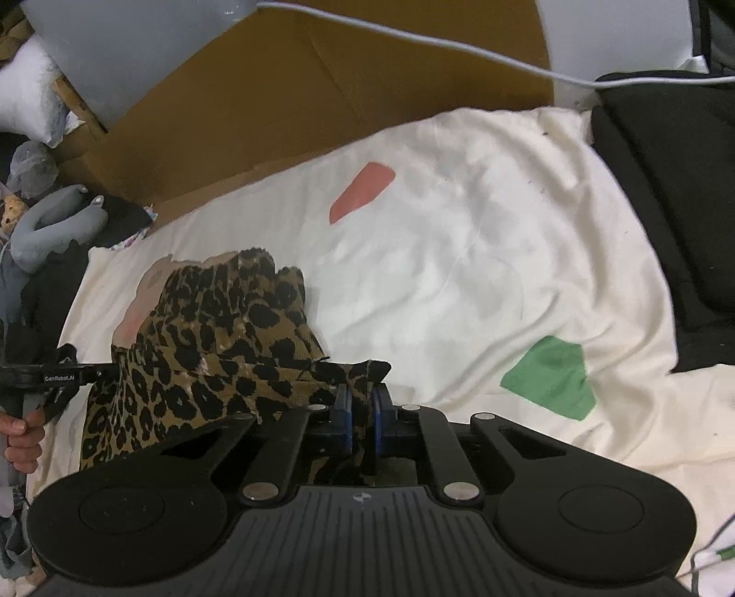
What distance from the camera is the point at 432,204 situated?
25.9cm

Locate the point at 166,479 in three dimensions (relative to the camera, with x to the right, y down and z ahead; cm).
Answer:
(-3.9, 3.4, 5.4)

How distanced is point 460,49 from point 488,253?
0.209 m

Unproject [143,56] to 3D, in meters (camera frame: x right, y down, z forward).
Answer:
(-0.370, -0.429, 0.362)

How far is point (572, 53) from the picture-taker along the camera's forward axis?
0.221m

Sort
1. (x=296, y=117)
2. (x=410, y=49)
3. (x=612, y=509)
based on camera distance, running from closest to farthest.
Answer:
(x=612, y=509) < (x=410, y=49) < (x=296, y=117)

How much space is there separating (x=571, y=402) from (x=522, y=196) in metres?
0.150

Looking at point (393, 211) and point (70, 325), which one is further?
point (70, 325)

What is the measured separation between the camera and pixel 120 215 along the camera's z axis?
0.593 m

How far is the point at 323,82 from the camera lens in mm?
340

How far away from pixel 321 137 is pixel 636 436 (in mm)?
457

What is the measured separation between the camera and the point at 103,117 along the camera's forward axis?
484 millimetres

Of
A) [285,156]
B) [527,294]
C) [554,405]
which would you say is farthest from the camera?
[285,156]

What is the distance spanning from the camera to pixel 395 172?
30.1cm

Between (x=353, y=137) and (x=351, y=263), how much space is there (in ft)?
0.762

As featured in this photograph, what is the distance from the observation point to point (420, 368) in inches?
7.48

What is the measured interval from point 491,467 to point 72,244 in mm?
730

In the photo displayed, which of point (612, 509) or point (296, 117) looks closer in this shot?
point (612, 509)

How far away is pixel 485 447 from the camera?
74 mm

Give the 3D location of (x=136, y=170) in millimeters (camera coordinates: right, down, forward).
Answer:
(-482, -299, 565)

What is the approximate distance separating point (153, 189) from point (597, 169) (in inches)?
30.37

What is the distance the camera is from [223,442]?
7.2cm
